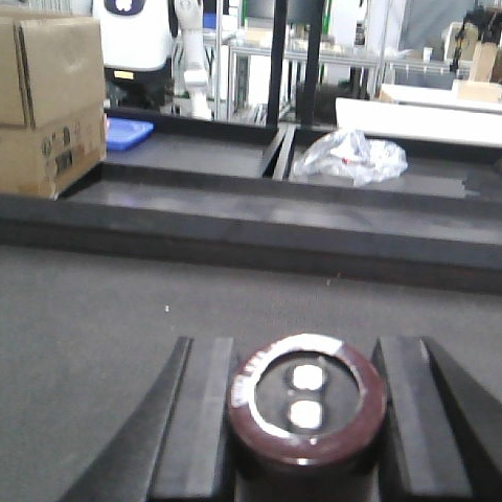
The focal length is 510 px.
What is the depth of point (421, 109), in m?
2.259
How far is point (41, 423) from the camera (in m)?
0.447
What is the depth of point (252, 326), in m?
0.599
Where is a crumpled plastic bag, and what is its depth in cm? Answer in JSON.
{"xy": [349, 157], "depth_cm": 141.4}
